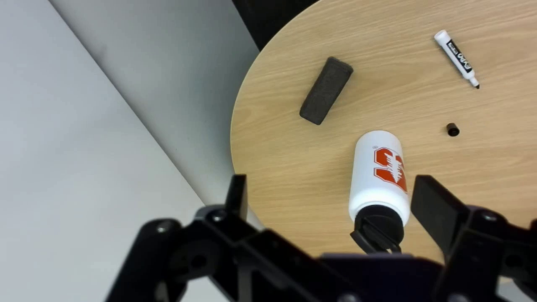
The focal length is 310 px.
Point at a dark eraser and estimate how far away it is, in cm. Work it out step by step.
Location: (327, 90)
Opposite edges: (309, 121), (342, 61)
Apparent size = sqrt((342 - 309)**2 + (121 - 61)**2) = 68 px
True size ~ 12.7 cm
Distance from the camera = focal length * true size / apparent size = 310 * 12.7 / 68 = 57.9 cm
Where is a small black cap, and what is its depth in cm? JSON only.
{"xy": [452, 130], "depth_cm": 55.5}
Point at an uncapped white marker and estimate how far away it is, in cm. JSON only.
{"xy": [457, 58], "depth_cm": 49.8}
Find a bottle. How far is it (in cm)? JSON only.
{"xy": [374, 171], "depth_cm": 49.7}
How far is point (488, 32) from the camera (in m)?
0.48
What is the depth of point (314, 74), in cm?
59.0
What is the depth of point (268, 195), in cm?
78.0
